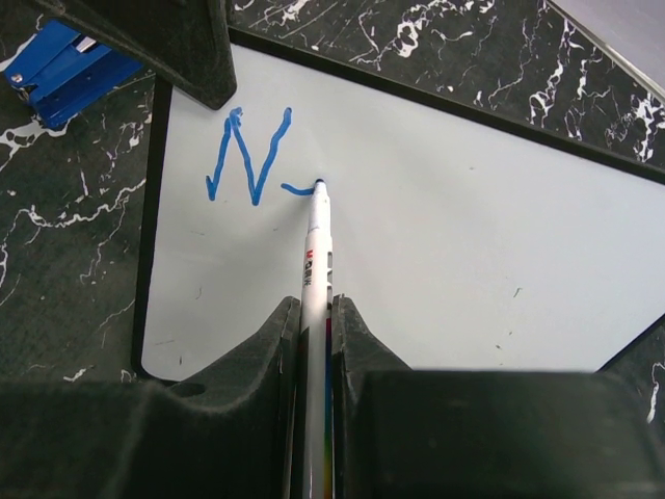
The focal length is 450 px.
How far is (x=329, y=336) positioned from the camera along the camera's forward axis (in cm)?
13.2

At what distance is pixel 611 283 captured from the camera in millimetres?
239

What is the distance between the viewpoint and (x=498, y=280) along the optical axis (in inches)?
9.17

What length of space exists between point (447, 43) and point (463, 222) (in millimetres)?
310

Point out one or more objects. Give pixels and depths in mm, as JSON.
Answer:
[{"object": "whiteboard", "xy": [480, 239], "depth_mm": 213}, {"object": "white marker", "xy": [316, 260], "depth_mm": 153}]

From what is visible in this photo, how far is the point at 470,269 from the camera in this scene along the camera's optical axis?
0.226m

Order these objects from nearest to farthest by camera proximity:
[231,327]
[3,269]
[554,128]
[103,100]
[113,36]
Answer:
[113,36] < [231,327] < [3,269] < [103,100] < [554,128]

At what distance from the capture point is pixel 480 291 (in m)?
0.238

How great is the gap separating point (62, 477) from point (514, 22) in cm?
56.8

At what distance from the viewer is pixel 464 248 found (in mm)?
217

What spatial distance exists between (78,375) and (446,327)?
0.224m

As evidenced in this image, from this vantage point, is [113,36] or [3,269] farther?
[3,269]

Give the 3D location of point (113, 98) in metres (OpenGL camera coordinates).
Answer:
(-0.155, 0.107, -0.322)

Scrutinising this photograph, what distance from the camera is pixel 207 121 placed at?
0.167 meters

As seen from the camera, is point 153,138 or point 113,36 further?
point 153,138

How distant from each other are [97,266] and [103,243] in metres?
0.016

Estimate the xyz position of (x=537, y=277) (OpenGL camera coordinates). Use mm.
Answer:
(107, -14, -233)

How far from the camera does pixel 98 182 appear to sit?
12.02 inches
